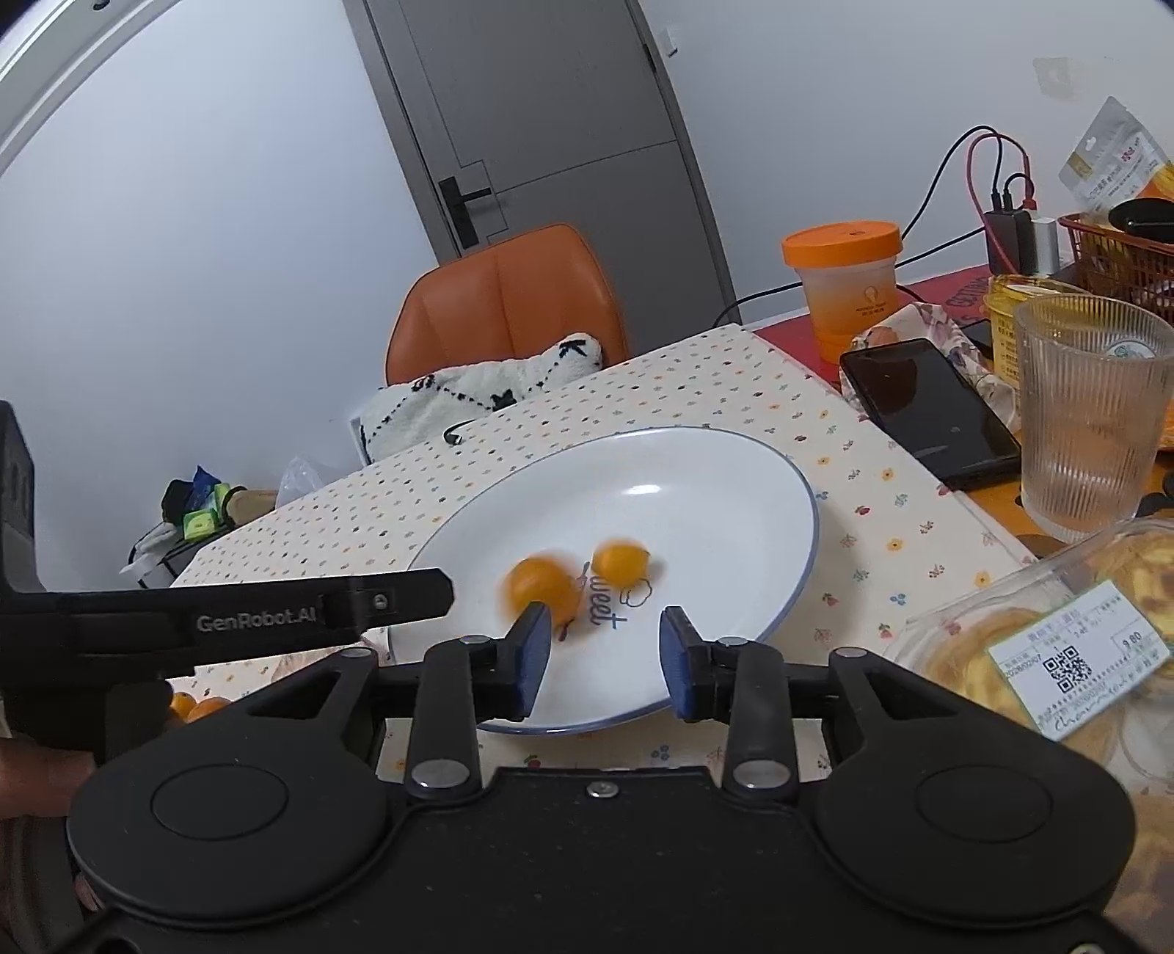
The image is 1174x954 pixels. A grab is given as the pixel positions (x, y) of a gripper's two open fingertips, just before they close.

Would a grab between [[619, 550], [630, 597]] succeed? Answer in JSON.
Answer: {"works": true}

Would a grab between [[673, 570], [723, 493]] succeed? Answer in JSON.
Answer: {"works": false, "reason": "misses"}

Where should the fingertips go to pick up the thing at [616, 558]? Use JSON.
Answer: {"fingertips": [[597, 615], [651, 531]]}

